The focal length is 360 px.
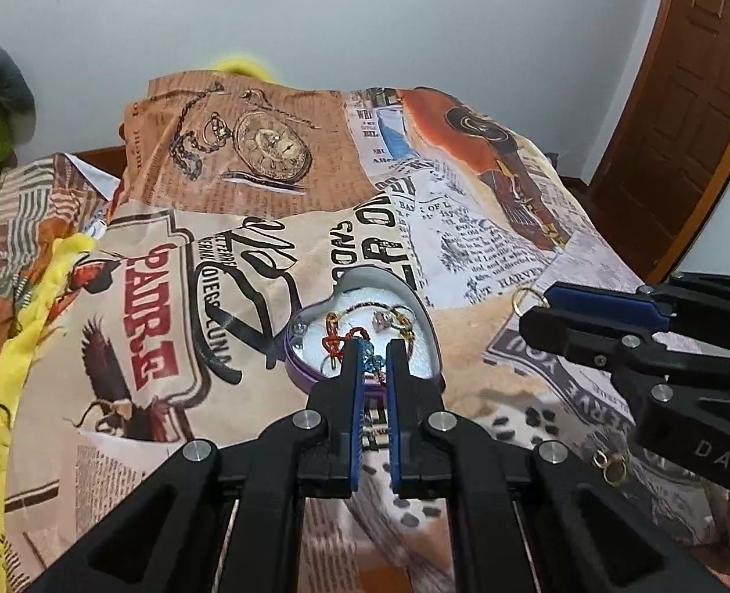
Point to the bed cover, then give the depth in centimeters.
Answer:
(492, 327), 26.6 centimeters

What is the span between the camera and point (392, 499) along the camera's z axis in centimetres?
18.3

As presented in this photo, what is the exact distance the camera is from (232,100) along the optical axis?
17.67 inches

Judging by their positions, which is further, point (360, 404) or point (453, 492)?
point (360, 404)

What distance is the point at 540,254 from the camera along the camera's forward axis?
0.339m

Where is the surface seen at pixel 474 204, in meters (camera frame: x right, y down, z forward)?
(0.138, -0.114, 0.424)

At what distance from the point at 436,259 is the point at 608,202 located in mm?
2069

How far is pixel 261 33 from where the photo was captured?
0.971m

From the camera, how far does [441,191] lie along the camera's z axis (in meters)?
0.410

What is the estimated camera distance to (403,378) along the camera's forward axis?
0.328 feet

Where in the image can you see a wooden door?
[712,60]

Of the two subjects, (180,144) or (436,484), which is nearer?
(436,484)

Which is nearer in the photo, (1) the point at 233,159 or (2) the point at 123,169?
(1) the point at 233,159

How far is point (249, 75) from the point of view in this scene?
41.87 inches

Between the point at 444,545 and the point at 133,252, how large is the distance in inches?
15.87

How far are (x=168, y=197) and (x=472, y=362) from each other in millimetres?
394

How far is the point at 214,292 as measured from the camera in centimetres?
24.5

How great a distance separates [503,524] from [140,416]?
0.702 ft

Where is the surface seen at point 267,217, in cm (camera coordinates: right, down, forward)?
(-12.3, -9.7, 42.7)
